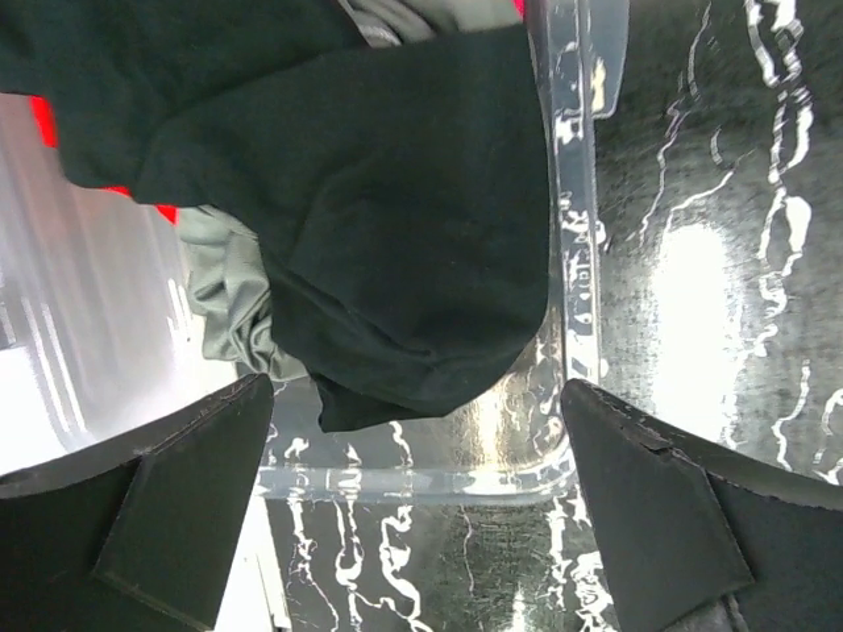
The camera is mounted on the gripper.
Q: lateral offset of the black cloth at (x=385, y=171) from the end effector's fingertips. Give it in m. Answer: Left: 0.014 meters.
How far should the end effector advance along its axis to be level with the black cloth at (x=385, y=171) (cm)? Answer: ~9.7 centimeters.
